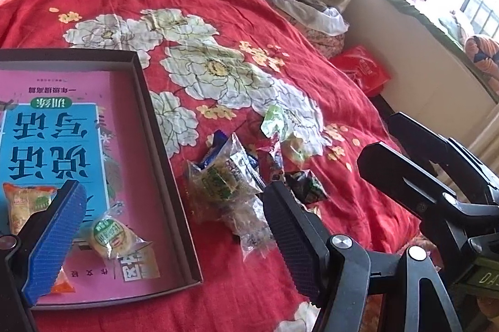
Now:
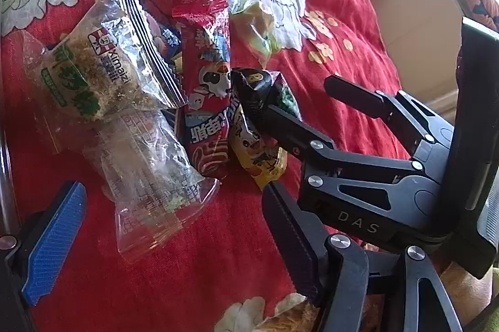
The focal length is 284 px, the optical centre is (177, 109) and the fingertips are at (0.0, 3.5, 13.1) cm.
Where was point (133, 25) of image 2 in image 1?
[241, 156]
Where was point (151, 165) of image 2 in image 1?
[257, 216]
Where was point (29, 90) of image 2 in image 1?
[189, 190]
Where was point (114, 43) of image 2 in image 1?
[236, 164]
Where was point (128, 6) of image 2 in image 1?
[238, 148]
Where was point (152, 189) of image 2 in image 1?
[258, 227]
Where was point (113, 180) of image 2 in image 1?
[240, 226]
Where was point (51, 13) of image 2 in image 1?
[183, 150]
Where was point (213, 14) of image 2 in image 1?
[273, 146]
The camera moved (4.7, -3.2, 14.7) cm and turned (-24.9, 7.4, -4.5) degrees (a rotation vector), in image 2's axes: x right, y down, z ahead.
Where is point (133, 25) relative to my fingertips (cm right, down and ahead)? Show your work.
Same point in image 1: (241, 156)
Lens distortion: small
Without the rotation = (241, 156) rotated by (24.9, -7.4, 4.5) degrees = (205, 34)
Disparity in x = 205 − 133 = 72 px
Pixels from centre = 205 − 177 = 28 px
Depth = (focal length × move right − pixels from centre × move ahead) ÷ disparity = (284 × 4.7 − 28 × 14.7) ÷ 72 = (1334.8 − 411.6) ÷ 72 = 923.2 ÷ 72 = 12.8 cm
Right of the camera ≈ -2.1 cm
Down from the camera ≈ -4.0 cm
Offset = (right, down, depth) − fingertips = (-2.1, -4.0, 12.8) − (0.0, 3.5, 13.1) = (-2.1, -7.5, -0.3) cm
If I closed now, would that point be between the fingertips? no
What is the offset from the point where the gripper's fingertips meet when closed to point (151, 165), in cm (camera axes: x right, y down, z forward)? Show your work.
Same point in image 1: (257, 216)
Lens distortion: too large to triangulate
Depth ≈ 11.8 cm
Right of the camera = (x − centre x) × depth ÷ focal length = (151 − 177) × 11.8 ÷ 284 = -1.1 cm
Down from the camera = (y − centre y) × depth ÷ focal length = (165 − 109) × 11.8 ÷ 284 = 2.3 cm
Offset = (right, down, depth) − fingertips = (-1.1, 2.3, 11.8) − (0.0, 3.5, 13.1) = (-1.1, -1.2, -1.3) cm
If I closed now, would that point be between the fingertips? maybe
